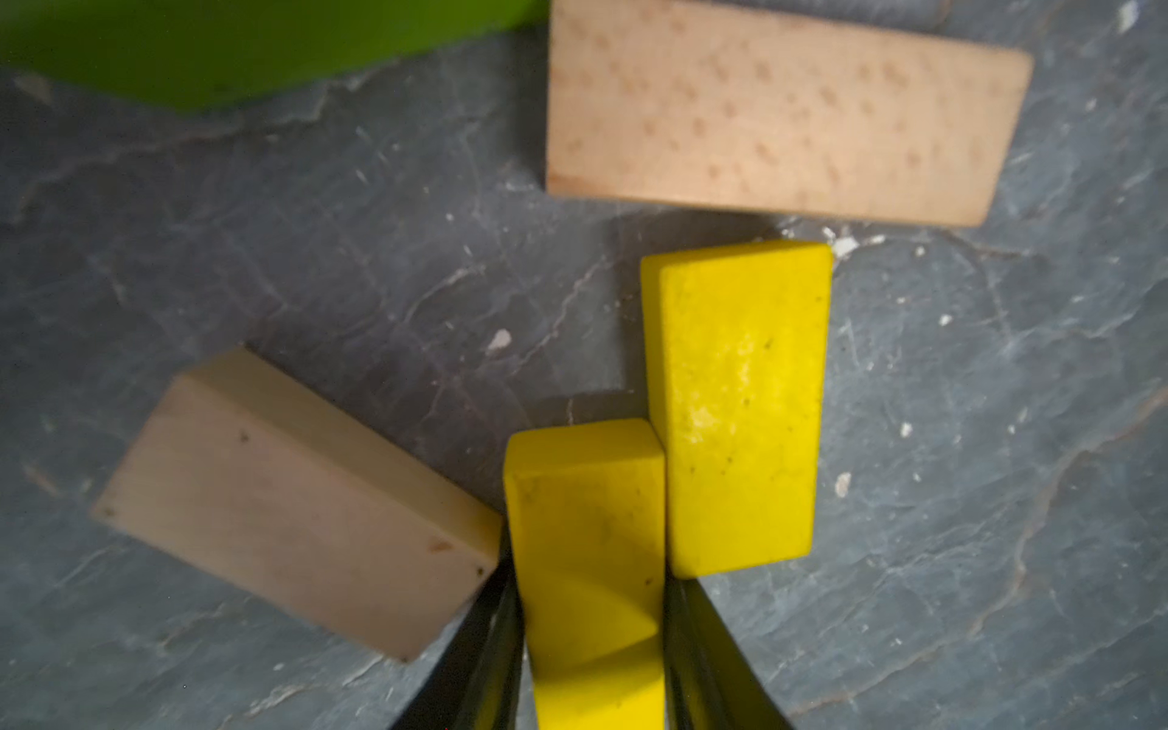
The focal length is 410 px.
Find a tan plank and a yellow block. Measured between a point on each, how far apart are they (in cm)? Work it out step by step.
Tan plank: pixel (712, 104), depth ≈ 5.7 cm
Yellow block: pixel (736, 302), depth ≈ 6.7 cm
Offset across the image ≈ 2.5 cm
Depth offset = 6.7 - 5.7 = 1.0 cm
Total distance = √(offset across the image² + depth offset²) = √(2.5² + 1.0²) = 2.7 cm
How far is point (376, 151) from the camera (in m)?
0.065
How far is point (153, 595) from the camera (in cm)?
8.2
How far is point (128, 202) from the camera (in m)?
0.063
